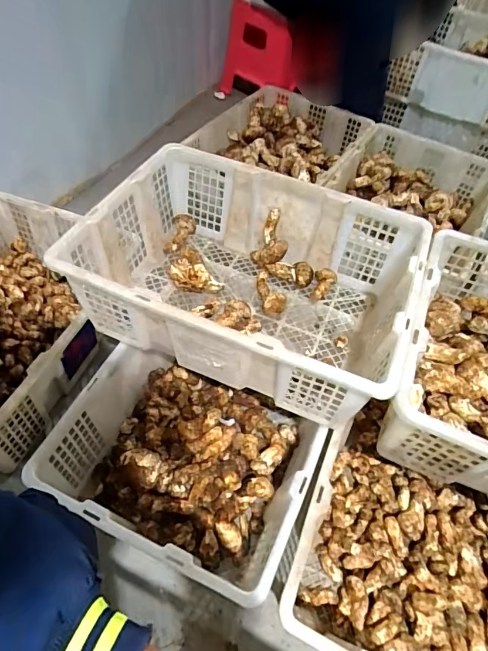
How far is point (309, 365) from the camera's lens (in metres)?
0.507

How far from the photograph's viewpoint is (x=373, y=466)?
2.488 ft

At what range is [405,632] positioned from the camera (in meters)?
0.589

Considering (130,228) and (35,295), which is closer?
(130,228)

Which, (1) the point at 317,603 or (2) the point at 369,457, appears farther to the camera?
(2) the point at 369,457

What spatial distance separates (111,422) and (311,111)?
3.478ft

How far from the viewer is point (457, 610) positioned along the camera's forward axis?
60.2 centimetres

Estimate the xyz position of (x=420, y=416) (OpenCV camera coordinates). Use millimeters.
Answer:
(205, 106, 493)

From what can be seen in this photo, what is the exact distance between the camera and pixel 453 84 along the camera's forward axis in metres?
1.223

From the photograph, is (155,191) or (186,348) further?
(155,191)

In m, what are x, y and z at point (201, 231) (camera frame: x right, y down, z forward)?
(-0.089, -0.196, 0.889)

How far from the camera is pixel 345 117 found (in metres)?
1.266

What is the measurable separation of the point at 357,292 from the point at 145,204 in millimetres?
429

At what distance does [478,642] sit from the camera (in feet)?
1.944

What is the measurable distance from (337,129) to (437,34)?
531mm

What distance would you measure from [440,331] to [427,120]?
3.156 ft

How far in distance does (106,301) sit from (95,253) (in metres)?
0.090

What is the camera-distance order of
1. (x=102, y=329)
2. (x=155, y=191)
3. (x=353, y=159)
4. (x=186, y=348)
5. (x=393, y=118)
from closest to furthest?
(x=186, y=348), (x=102, y=329), (x=155, y=191), (x=353, y=159), (x=393, y=118)

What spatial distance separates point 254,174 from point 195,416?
442mm

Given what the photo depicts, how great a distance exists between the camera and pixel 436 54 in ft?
3.862

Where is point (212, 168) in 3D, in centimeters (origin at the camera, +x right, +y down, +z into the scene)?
(-5.8, -29.1, 78.4)

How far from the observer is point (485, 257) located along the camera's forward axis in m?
0.694

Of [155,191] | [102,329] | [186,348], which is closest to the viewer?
[186,348]
